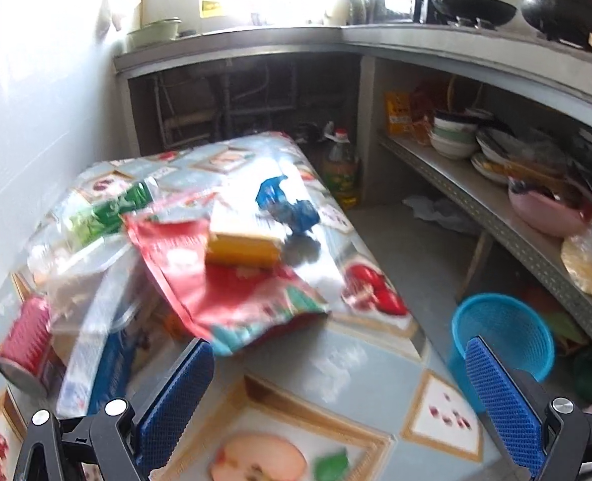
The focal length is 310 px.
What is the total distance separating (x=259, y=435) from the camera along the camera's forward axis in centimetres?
19.4

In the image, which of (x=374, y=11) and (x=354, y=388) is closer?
(x=354, y=388)

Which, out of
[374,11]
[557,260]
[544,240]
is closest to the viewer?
[557,260]

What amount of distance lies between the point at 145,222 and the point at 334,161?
39.55 inches

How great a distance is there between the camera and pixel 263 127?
1.56 m

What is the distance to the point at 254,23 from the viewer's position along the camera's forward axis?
1.35 meters

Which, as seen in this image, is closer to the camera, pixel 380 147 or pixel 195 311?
pixel 195 311

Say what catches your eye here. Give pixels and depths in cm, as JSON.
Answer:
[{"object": "red bag", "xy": [228, 283], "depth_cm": 27.0}, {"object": "concrete counter", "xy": [485, 47], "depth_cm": 43.0}, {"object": "oil bottle", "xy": [341, 162], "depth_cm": 122.5}, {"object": "blue basket", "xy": [505, 338], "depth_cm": 61.6}]

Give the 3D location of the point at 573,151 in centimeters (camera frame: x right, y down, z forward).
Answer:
(75.9, -27.0, 58.0)

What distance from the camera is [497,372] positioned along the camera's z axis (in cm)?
7.4

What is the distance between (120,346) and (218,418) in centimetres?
10.9

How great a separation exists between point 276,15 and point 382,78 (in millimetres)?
849

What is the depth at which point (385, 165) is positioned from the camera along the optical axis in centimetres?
123.1

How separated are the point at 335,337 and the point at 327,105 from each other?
4.984 ft

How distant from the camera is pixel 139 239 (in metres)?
0.30

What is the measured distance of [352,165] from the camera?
1.24 metres

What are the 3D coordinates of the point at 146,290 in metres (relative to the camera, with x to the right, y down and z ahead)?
(-0.150, 0.046, 0.279)

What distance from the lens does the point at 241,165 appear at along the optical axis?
1.968 ft
